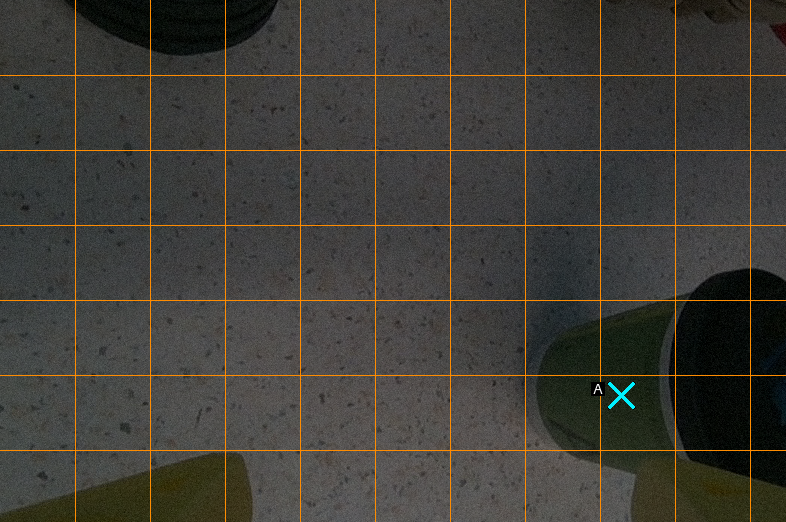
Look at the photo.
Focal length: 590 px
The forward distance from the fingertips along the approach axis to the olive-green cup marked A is 10.8 cm.
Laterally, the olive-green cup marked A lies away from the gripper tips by 6.8 cm right.
